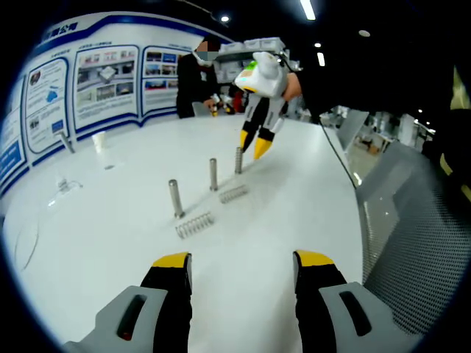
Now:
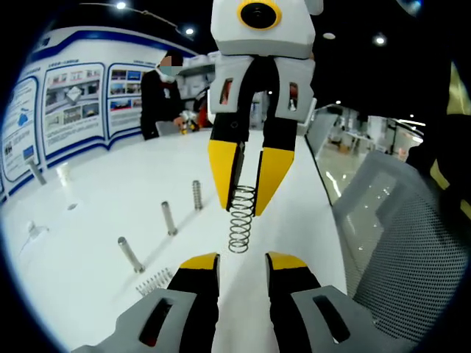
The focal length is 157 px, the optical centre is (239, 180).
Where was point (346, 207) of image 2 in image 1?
[367, 191]
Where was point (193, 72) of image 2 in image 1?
[229, 58]
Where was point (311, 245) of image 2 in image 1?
[333, 214]
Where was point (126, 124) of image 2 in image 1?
[160, 103]
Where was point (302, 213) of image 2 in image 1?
[328, 189]
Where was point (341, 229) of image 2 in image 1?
[361, 210]
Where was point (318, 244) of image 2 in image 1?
[339, 214]
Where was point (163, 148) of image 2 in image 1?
[200, 126]
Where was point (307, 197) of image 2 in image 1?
[333, 178]
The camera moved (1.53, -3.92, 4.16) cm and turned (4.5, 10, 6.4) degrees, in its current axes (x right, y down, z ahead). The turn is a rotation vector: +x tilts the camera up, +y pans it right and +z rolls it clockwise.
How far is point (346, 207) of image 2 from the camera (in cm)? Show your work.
Match in image 1: (367, 191)
Lens distortion: too large to triangulate
Estimated depth ≈ 26.9 cm
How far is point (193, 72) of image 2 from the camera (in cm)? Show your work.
Match in image 1: (229, 58)
Lens distortion: too large to triangulate
Estimated depth ≈ 225.8 cm
